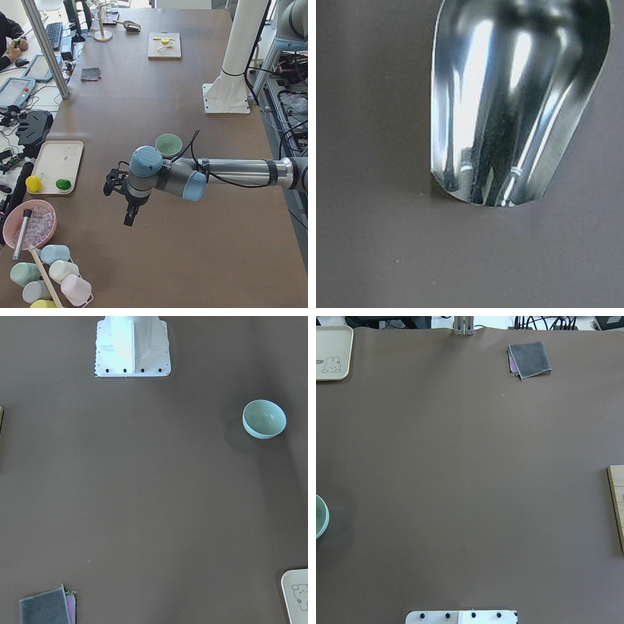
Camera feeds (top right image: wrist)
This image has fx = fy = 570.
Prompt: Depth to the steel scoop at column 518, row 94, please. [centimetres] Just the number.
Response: 34.2

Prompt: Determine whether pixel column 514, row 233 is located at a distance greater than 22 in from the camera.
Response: nope

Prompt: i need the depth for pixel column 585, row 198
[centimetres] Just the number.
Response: 36.3

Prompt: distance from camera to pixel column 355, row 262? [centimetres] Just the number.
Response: 34.8

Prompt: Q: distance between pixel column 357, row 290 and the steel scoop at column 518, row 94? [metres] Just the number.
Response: 0.153

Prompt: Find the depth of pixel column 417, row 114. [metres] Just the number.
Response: 0.362

